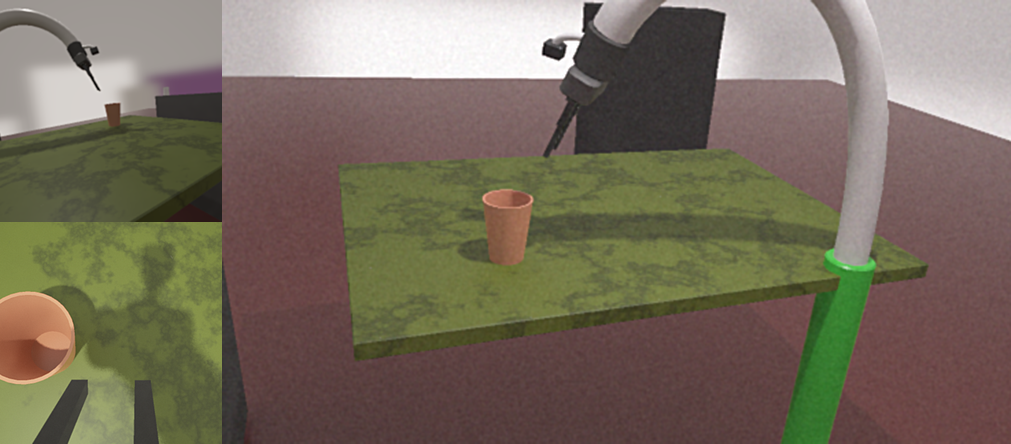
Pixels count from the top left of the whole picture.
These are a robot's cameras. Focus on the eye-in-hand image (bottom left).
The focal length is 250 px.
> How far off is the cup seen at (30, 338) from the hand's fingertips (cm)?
19.4cm.
